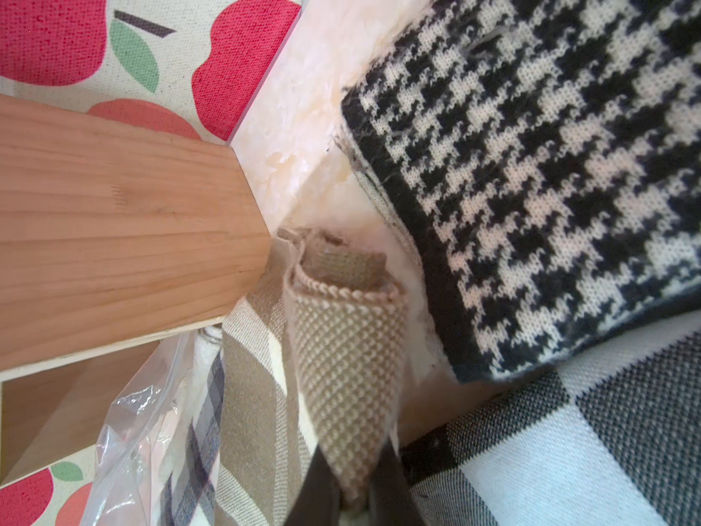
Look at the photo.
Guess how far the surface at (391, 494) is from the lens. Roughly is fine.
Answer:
Roughly 0.06 m.
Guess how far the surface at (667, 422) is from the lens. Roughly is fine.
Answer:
Roughly 0.11 m.
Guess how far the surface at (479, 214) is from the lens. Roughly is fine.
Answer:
Roughly 0.14 m.
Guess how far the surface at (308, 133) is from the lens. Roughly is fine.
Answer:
Roughly 0.28 m.
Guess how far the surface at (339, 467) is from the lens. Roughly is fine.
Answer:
Roughly 0.07 m.
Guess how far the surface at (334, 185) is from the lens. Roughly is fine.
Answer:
Roughly 0.27 m.
